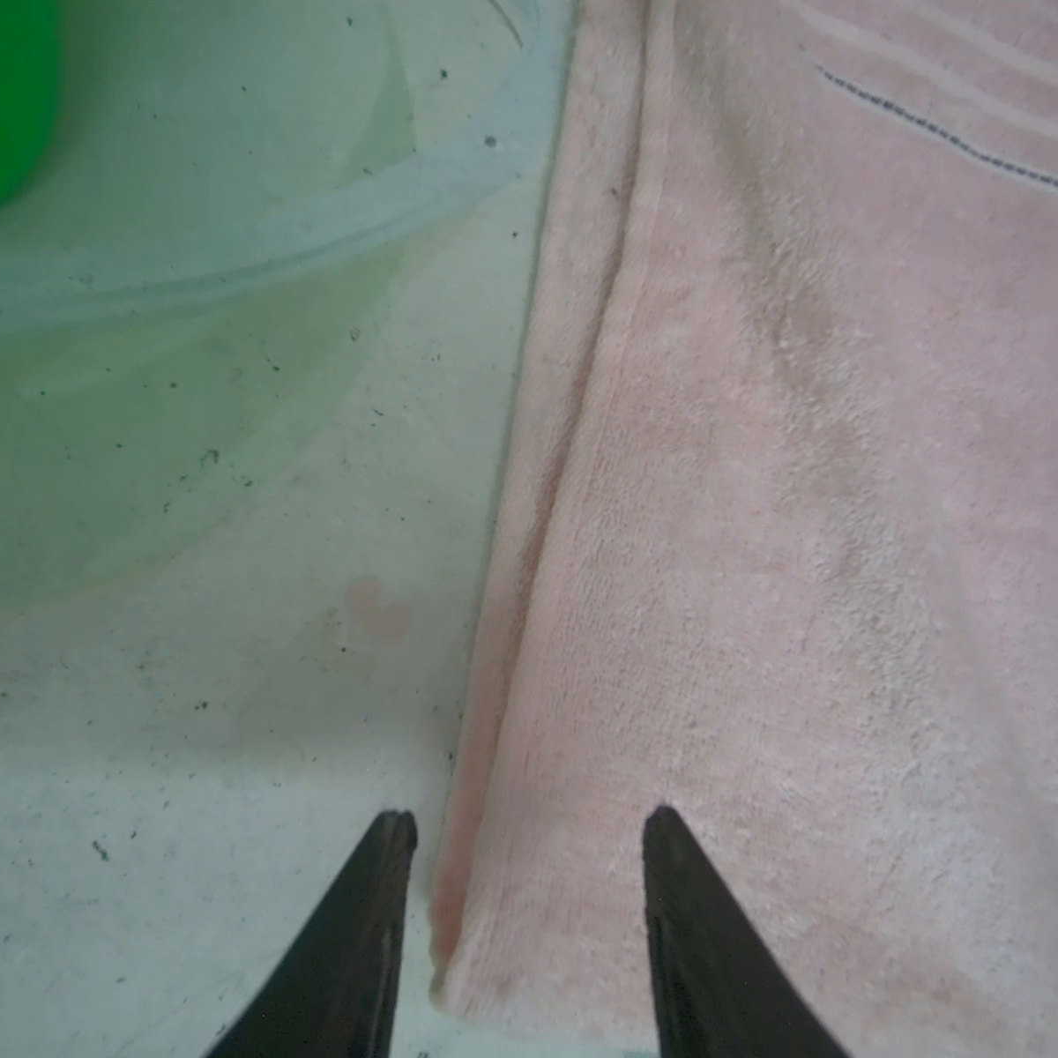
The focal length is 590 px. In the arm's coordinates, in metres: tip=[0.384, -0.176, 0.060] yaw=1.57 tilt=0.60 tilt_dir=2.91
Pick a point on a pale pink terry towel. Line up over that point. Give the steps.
Pale pink terry towel: at (941, 589)
Where the gripper would land: (492, 764)
Gap right in the image ≈ 0.120 m
Gap up in the image ≈ 0.038 m
Image right, in the arm's axes = (cos(yaw), sin(yaw)) = (cos(1.57), sin(1.57)) = (0.001, 1.000)
Image up, in the arm's axes = (-sin(yaw), cos(yaw)) = (-1.000, 0.001)
Move = gap right × image right + gap up × image up = 0.120 × (0.001, 1.000) + 0.038 × (-1.000, 0.001) = (-0.038, 0.120) m
New position = tip + move = (0.384, -0.176) + (-0.038, 0.120) = (0.346, -0.056) m
Length of the move = √((-0.038)² + 0.120²) = 0.126 m
Already lined up (within 0.02 m)? 0.126 ≥ 0.02, so no
